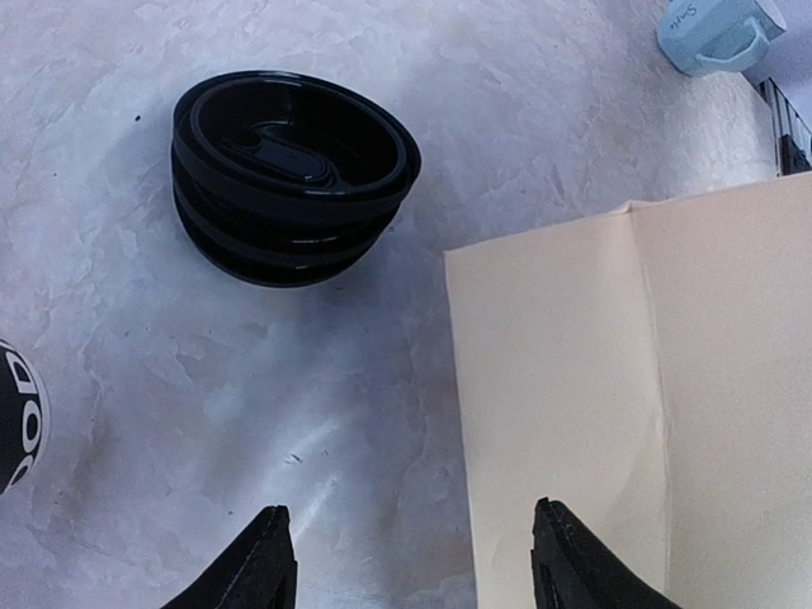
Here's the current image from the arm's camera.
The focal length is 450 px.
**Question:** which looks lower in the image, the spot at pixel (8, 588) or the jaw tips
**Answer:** The spot at pixel (8, 588)

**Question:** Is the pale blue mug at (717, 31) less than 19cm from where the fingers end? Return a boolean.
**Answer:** False

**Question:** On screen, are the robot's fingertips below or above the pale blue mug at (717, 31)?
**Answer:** Below

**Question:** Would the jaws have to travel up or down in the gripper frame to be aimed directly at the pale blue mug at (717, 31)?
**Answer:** Up

